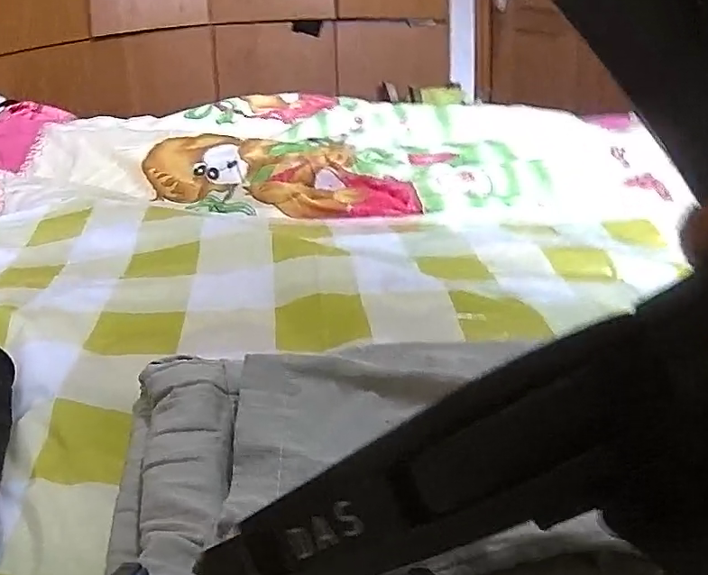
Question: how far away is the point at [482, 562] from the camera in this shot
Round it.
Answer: About 19 centimetres.

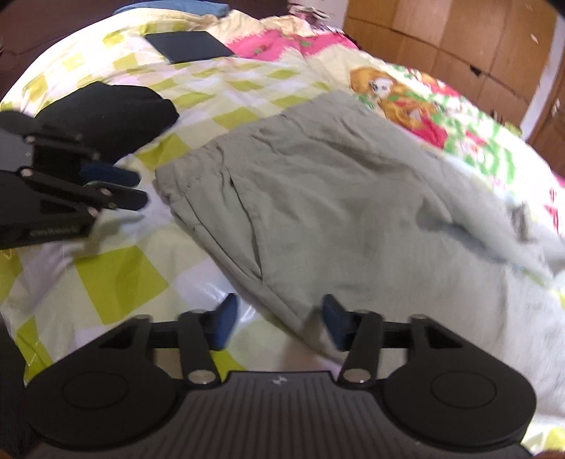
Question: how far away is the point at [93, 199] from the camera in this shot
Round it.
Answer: About 14 centimetres.

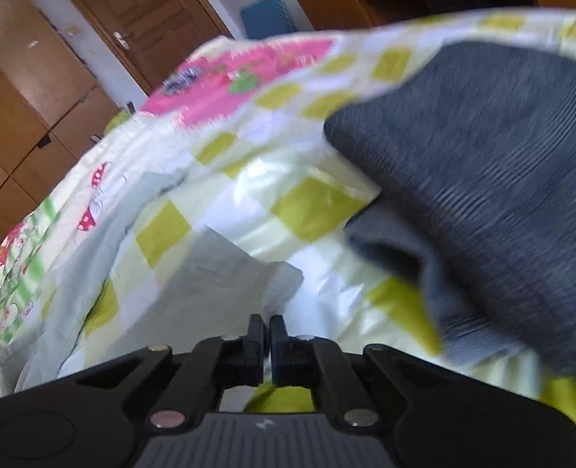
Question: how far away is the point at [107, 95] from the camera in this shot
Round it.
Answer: About 174 centimetres.

